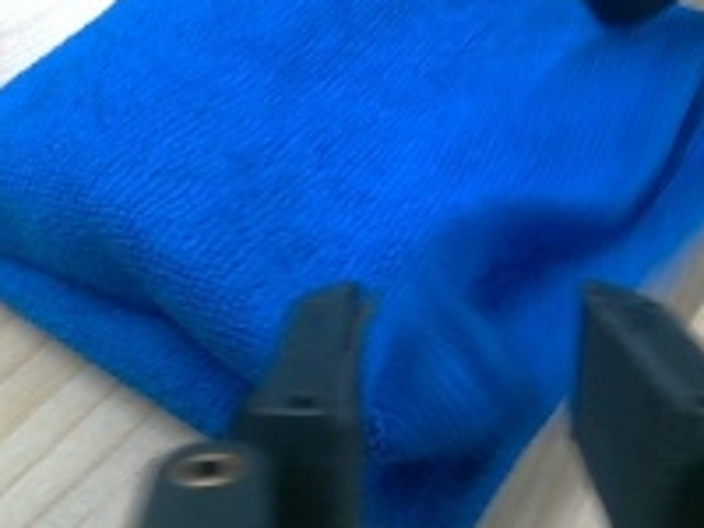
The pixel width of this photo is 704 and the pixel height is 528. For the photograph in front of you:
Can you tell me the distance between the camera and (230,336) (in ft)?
0.42

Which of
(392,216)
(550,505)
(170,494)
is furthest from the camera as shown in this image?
(392,216)

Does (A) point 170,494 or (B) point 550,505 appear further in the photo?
(B) point 550,505

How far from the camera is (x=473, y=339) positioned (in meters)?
0.12

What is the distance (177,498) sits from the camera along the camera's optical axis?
0.212 feet

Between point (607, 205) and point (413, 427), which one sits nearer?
point (413, 427)

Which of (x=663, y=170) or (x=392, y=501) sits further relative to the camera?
(x=663, y=170)

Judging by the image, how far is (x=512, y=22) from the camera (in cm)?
20.2

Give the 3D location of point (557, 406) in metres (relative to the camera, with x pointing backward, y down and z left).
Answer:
(-0.141, 0.027, -0.039)

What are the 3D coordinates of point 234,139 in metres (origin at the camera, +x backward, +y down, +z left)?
(-0.168, -0.027, 0.025)

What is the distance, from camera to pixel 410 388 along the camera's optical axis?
111 millimetres

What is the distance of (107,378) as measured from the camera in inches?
6.14

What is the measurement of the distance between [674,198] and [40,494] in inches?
5.88

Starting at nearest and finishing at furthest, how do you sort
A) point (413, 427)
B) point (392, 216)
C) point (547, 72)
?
point (413, 427) → point (392, 216) → point (547, 72)

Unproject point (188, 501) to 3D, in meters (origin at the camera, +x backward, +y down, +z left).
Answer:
(-0.064, 0.020, 0.014)

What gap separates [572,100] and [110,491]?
133mm

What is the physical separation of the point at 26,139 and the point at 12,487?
69 mm

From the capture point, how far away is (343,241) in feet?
0.49

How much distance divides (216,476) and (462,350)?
2.36 inches

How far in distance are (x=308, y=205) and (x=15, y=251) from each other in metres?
0.06

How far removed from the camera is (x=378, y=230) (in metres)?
0.15

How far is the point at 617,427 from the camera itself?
0.08 meters
